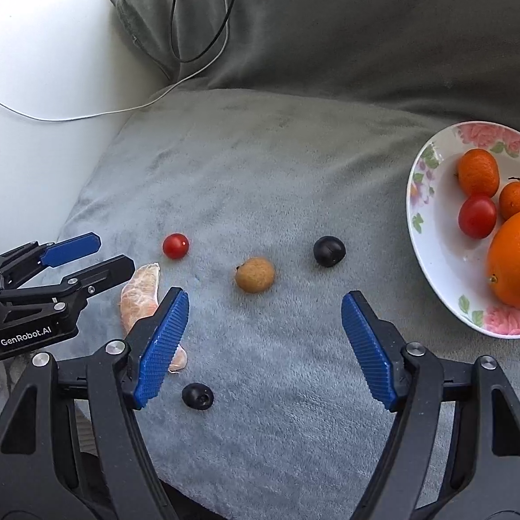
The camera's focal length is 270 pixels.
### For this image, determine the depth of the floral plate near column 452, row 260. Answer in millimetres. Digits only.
161

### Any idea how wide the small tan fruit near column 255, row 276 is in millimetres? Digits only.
29

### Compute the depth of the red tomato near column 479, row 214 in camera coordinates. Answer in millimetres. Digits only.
150

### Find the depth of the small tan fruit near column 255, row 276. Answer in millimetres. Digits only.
198

